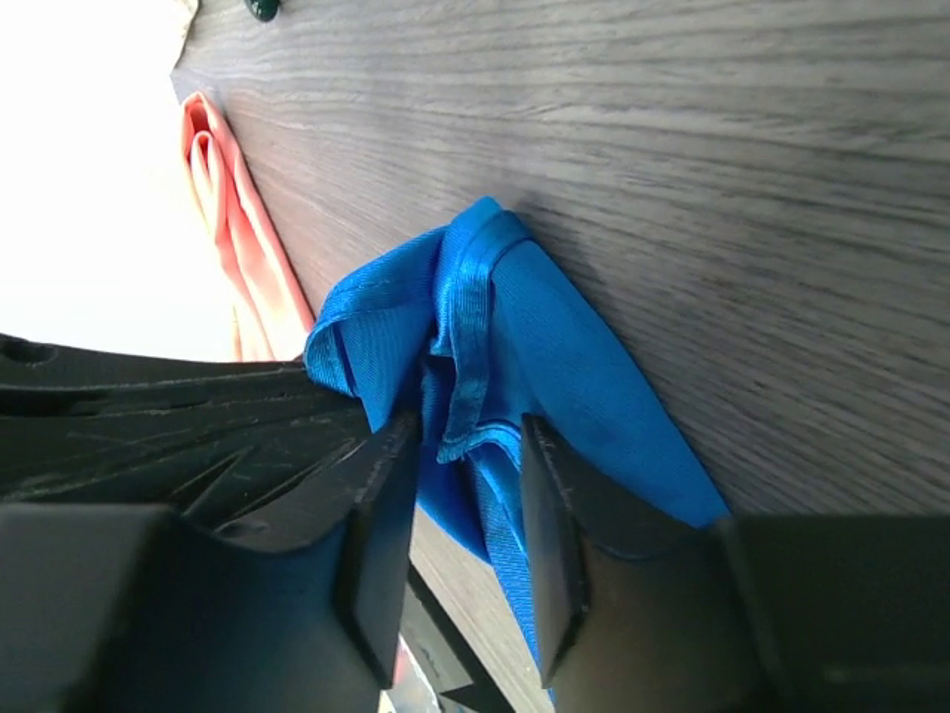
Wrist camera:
Please estimate the fingertips' distance from the cloth at pixel (x=463, y=327).
A. 10.4 cm
B. 3.4 cm
C. 1.9 cm
D. 5.9 cm
Answer:
B
